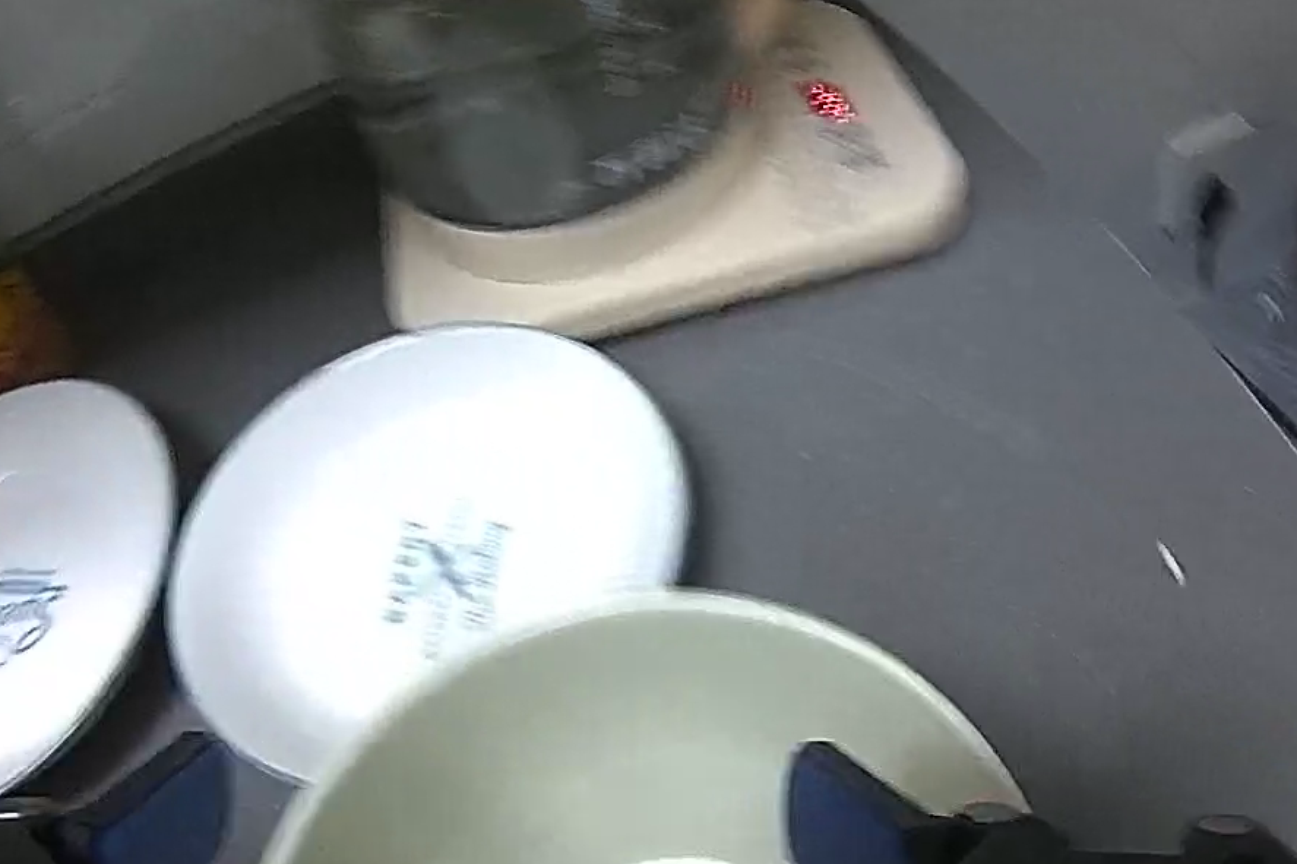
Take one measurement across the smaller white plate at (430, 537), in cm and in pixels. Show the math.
True size ~ 17.7 cm
Edge pixels: (174, 653), (647, 393)
Size in pixels = sqrt((647 - 174)**2 + (653 - 393)**2) = 540 px
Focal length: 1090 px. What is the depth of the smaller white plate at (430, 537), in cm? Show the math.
Depth = focal length * true size / size in pixels = 1090 * 17.7 / 540 = 35.7 cm
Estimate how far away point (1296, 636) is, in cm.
26.4
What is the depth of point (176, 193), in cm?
50.1
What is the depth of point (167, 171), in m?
0.496
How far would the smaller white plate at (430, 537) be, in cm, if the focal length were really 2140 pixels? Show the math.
Depth = focal length * true size / size in pixels = 2140 * 17.7 / 540 = 70.1 cm
